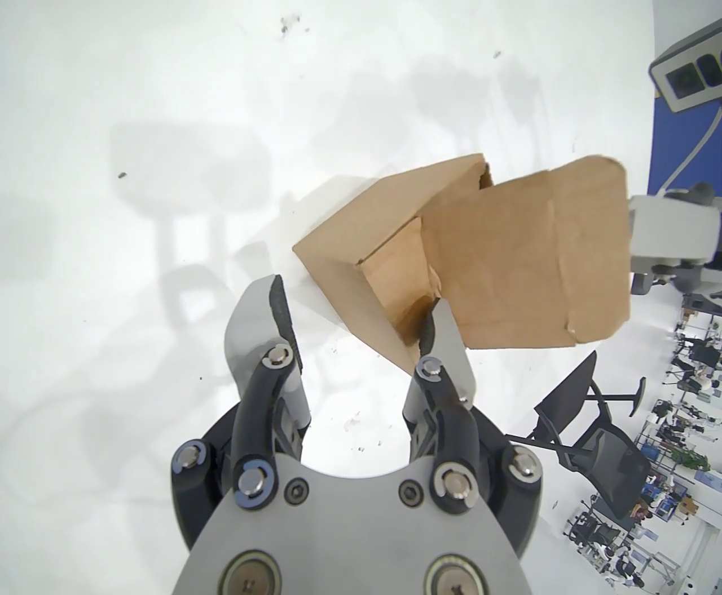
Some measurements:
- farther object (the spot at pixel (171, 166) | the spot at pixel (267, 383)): the spot at pixel (171, 166)
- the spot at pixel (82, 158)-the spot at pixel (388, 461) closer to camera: the spot at pixel (82, 158)
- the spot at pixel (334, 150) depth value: 16 centimeters
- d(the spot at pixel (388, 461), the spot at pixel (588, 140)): 43 centimeters
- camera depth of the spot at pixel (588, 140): 30 centimeters
